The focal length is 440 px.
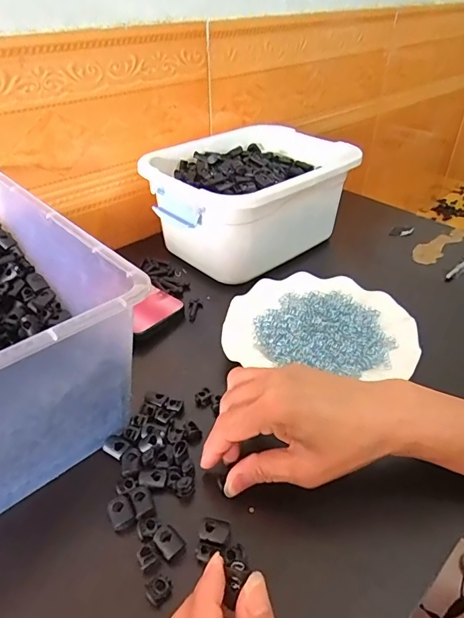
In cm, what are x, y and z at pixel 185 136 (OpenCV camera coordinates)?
(-6.3, -23.6, 60.1)

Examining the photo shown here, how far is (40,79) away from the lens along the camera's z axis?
1.476 ft

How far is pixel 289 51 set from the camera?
2.133ft

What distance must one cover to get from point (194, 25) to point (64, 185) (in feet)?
0.83

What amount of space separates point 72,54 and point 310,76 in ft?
1.26

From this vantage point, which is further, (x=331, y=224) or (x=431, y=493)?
(x=331, y=224)

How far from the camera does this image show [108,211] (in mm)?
566

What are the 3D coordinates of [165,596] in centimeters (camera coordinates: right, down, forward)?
(-4.0, 17.5, 26.8)

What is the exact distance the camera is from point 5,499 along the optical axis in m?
0.30

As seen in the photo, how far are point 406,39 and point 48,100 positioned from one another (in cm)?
69.2

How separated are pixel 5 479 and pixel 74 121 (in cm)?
38.0

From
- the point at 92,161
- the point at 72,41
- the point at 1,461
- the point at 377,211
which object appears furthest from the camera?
the point at 377,211

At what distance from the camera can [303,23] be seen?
0.63 m

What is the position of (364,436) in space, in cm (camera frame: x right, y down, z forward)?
(8.5, 8.3, 28.4)

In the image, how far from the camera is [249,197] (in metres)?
0.45

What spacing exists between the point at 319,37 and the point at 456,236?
366 millimetres

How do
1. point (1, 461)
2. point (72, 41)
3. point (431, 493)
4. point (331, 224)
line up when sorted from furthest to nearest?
point (331, 224), point (72, 41), point (431, 493), point (1, 461)

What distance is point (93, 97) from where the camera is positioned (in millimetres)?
494

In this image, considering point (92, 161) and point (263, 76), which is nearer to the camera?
point (92, 161)

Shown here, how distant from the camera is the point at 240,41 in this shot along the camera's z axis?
591 millimetres

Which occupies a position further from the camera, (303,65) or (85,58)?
(303,65)

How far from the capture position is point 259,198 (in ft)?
1.47

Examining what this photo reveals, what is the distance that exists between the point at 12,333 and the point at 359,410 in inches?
11.88
